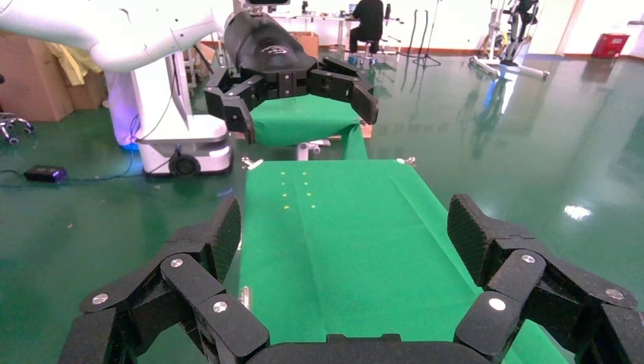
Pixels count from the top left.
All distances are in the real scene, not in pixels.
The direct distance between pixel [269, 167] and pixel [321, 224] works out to 13 inches.
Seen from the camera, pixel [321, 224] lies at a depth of 34 inches.
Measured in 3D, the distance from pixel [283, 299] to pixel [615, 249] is 72 inches.
